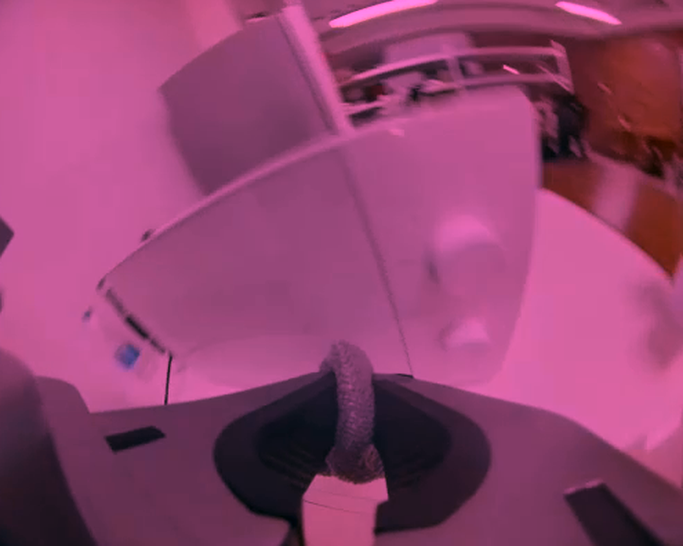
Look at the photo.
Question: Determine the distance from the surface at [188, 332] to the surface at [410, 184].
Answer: 292mm.

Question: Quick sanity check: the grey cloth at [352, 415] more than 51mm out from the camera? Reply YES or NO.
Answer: YES.

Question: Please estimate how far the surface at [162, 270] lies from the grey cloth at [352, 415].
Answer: 203mm.

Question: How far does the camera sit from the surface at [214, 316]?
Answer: 197mm.

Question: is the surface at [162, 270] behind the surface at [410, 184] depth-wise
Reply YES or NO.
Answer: YES.

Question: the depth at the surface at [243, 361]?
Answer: 246mm.

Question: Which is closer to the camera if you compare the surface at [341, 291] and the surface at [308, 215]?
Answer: The surface at [308, 215].

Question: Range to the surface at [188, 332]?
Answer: 230mm.

